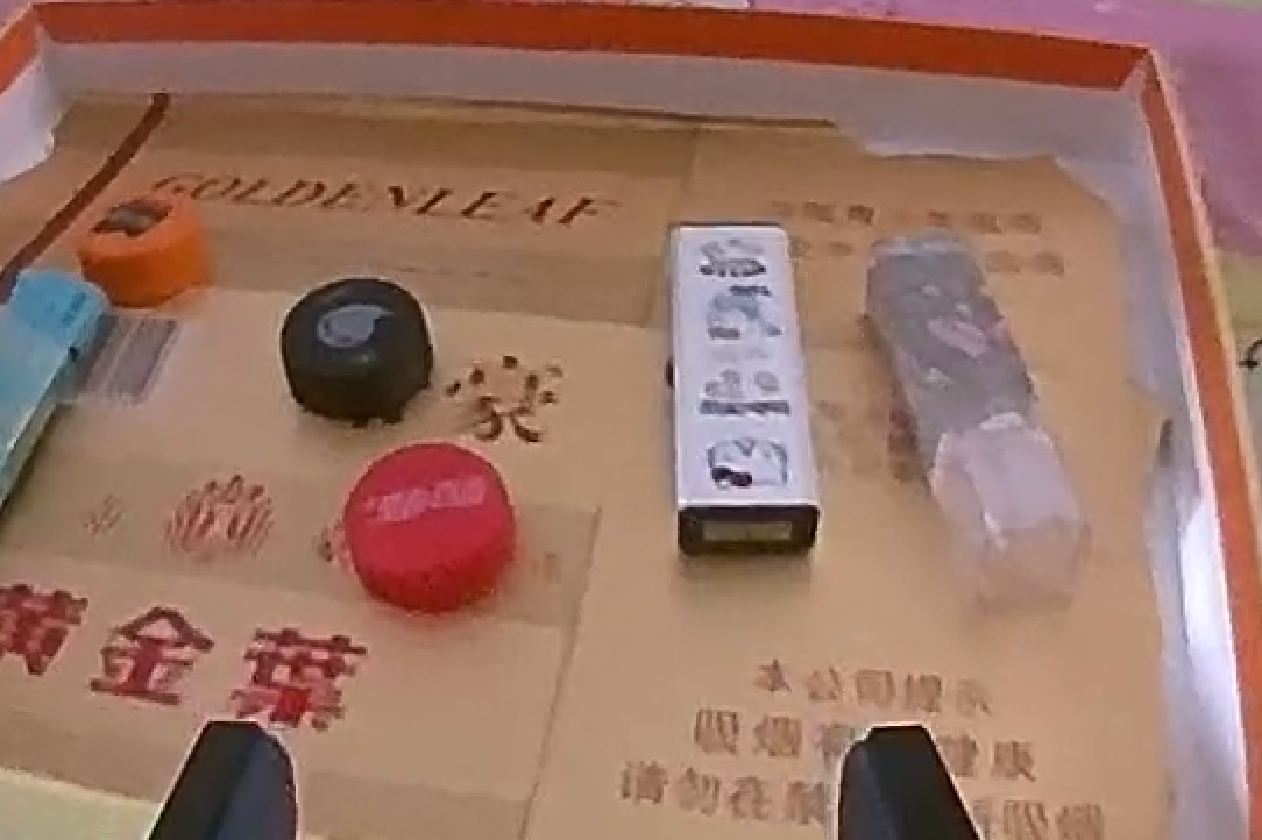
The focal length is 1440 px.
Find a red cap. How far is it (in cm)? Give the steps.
Location: (429, 520)
Endpoints: (343, 527), (515, 527)
Apparent size = 515 - 343 = 172 px
Physical size ≈ 3.0 cm
Depth = focal length · physical size / apparent size = 1440 · 3.0 / 172 = 25.1 cm
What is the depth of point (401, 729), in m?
0.232
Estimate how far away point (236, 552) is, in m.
0.259
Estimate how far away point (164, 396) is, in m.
0.288
